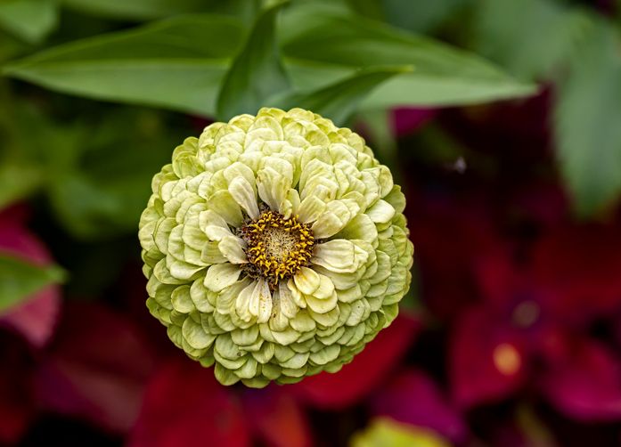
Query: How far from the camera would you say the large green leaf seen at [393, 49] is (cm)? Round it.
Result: 40
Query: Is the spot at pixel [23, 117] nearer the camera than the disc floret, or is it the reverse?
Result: disc floret
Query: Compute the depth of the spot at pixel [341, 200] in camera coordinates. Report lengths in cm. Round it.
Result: 30
